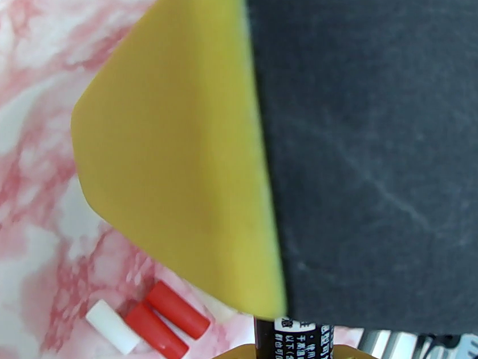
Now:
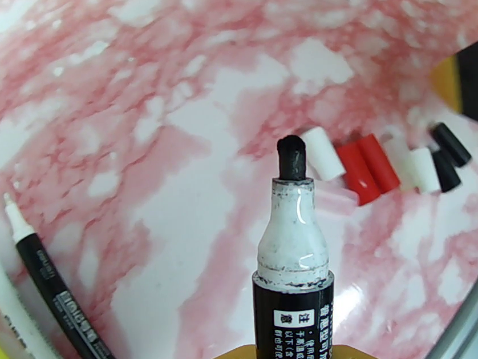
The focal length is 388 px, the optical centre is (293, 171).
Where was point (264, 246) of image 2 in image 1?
moved
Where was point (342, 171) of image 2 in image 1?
[137, 340]
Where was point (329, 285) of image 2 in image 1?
moved
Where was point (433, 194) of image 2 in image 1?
hidden
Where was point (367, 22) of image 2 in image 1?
hidden
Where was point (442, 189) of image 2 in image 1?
hidden
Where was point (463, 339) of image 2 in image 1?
out of view
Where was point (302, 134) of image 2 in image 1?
[91, 306]
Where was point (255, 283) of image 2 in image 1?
moved
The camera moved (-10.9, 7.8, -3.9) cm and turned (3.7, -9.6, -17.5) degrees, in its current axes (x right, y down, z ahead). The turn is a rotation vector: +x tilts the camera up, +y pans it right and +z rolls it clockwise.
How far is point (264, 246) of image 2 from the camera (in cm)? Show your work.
In image 1: it moved, so can't triangulate
Depth by eye ≈ 6.7 cm
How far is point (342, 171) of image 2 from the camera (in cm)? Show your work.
In image 1: (137, 340)
Lens distortion: too large to triangulate
Depth by eye ≈ 22.7 cm
